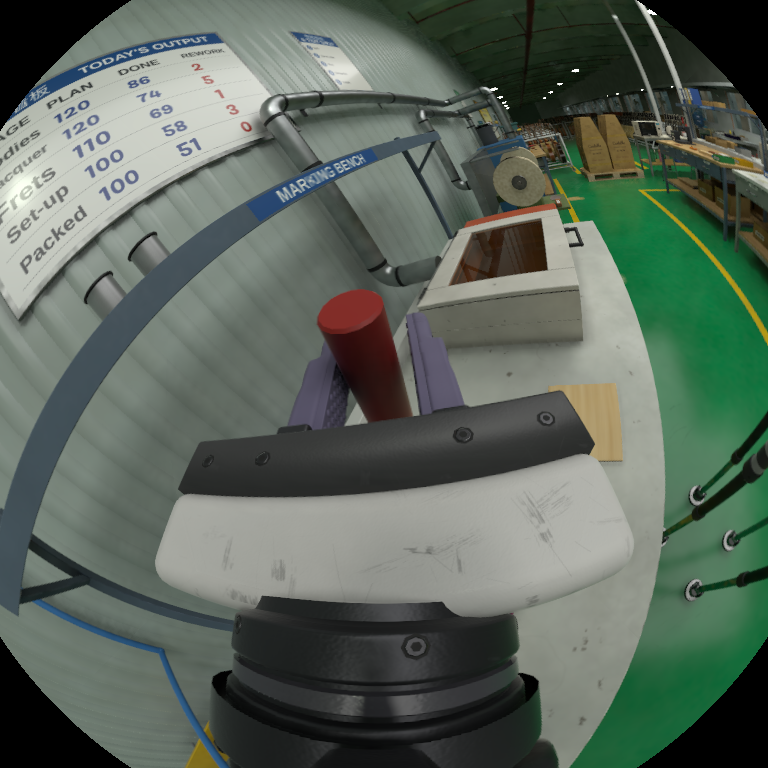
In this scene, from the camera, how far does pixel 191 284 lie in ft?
1.84

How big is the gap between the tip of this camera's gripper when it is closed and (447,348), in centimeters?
68.8

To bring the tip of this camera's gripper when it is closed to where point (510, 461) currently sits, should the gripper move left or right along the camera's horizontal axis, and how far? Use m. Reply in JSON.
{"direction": "right", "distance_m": 0.029}

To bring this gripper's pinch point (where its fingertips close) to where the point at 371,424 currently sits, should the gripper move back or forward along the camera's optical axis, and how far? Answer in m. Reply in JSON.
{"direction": "back", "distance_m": 0.082}

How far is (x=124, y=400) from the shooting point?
43.6 centimetres

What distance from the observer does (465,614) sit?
0.03m

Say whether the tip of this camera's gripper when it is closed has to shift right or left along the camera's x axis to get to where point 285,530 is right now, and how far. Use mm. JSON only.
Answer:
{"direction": "left", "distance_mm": 17}

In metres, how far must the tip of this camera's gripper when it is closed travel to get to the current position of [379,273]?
0.92

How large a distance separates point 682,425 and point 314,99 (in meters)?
2.24

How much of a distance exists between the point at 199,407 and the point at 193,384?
60 millimetres

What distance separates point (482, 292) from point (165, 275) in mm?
631

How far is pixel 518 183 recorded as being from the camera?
122.7cm

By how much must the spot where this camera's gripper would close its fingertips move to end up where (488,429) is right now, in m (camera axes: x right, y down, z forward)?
(0.027, 0.037, -0.091)

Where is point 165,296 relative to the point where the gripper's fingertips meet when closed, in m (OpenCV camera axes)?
(-0.251, -0.075, 0.090)

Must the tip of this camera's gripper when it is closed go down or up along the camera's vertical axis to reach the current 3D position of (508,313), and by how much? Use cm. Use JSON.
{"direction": "up", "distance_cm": 14.4}

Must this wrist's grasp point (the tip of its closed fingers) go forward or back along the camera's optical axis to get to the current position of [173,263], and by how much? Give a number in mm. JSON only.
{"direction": "forward", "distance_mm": 92}

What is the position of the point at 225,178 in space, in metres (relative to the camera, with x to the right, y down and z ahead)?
(-0.485, -0.628, 0.584)

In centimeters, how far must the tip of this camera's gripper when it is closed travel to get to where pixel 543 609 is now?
47.2

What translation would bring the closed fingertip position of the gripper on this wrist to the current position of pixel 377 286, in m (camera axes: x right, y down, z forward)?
(-0.025, -0.387, 0.977)

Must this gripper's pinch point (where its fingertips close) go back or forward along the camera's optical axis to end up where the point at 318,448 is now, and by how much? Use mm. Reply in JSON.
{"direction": "back", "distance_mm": 85}
